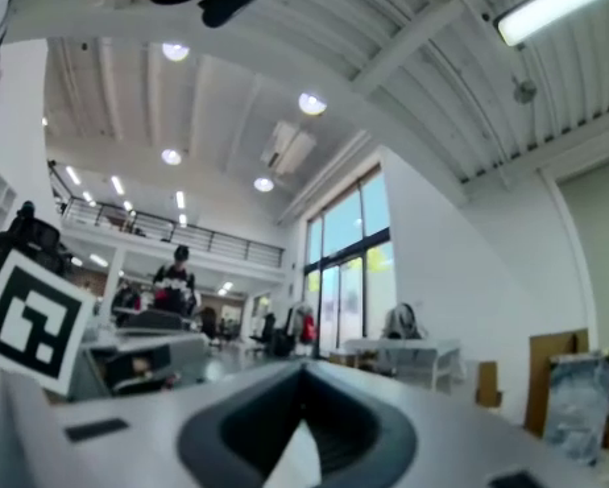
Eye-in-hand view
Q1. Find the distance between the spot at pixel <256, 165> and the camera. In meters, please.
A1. 6.44 metres.

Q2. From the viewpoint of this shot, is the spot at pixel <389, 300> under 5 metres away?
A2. Yes.

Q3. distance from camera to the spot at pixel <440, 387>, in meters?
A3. 1.61 metres.

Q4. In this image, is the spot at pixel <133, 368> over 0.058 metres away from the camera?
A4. Yes.

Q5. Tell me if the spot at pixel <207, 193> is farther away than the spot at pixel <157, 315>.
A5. Yes.

